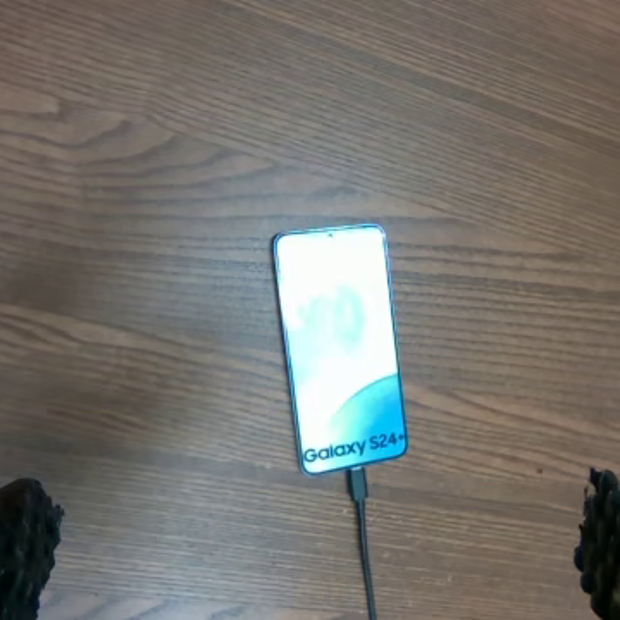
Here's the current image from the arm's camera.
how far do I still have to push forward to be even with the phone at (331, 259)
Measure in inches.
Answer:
10.5
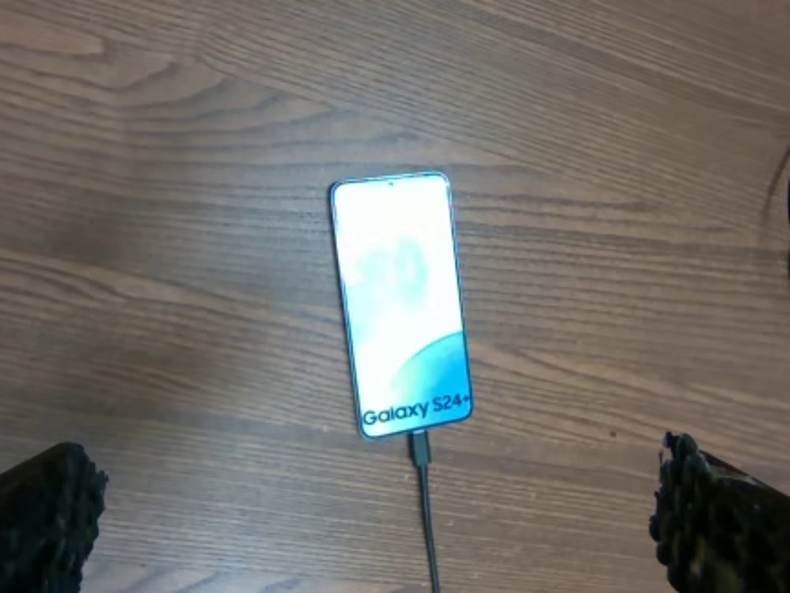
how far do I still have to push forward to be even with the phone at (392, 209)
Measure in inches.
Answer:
10.5
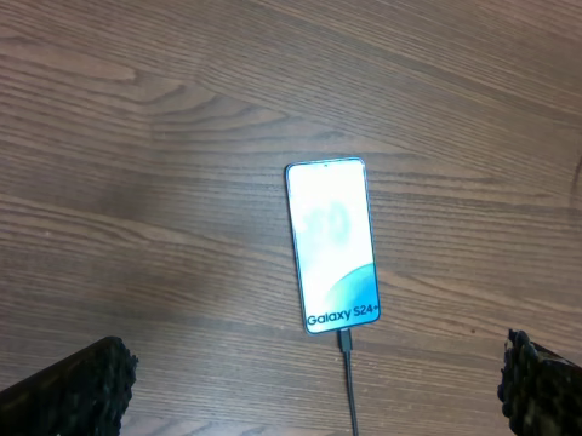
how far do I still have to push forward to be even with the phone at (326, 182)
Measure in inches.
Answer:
10.5
